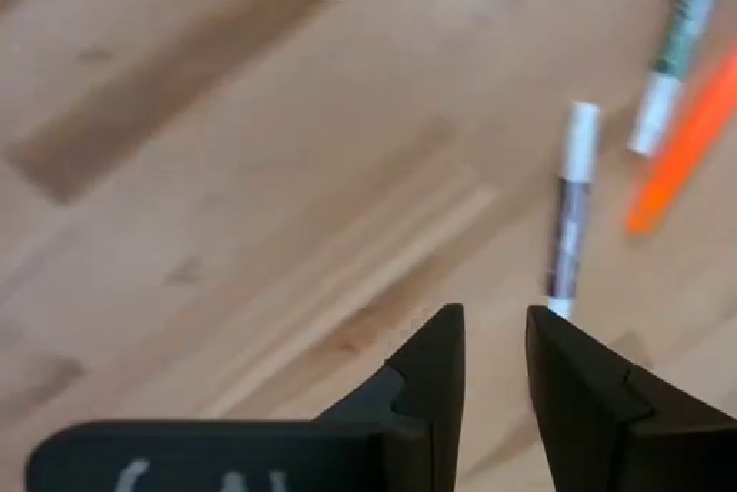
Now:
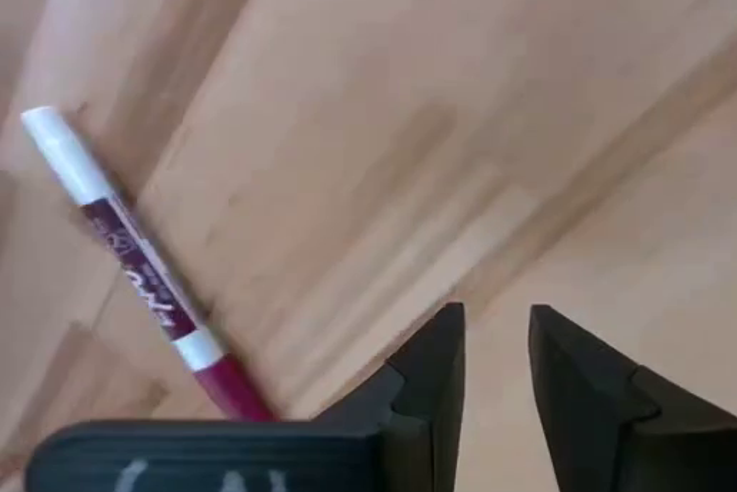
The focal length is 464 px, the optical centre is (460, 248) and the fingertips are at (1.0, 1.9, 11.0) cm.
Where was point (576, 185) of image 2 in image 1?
[528, 187]
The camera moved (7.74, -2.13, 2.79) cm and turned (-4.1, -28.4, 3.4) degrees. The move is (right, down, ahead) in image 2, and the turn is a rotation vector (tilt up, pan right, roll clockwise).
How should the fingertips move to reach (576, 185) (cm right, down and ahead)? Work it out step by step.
In image 1: (528, 187)
Lens distortion: small
With the camera's turn undone = (528, 187) rotated by (4.1, 28.4, -3.4) degrees = (803, 121)
Disparity in x = 803 - 576 = 227 px
Pixels from centre = 803 - 460 = 343 px
Depth = (focal length * move right - pixels from centre * move ahead) / disparity = (464 * 7.74 - 343 * 2.79) / 227 = (3591.36 - 956.97) / 227 = 2634.39 / 227 = 11.6 cm
Right of the camera = (x - centre x) * depth / focal length = (576 - 460) * 11.6 / 464 = 2.9 cm
Down from the camera = (y - centre y) * depth / focal length = (185 - 248) * 11.6 / 464 = -1.6 cm
Offset = (right, down, depth) - fingertips = (2.9, -1.6, 11.6) - (1.0, 1.9, 11.0) = (1.9, -3.5, 0.6) cm
Between the fingers? no
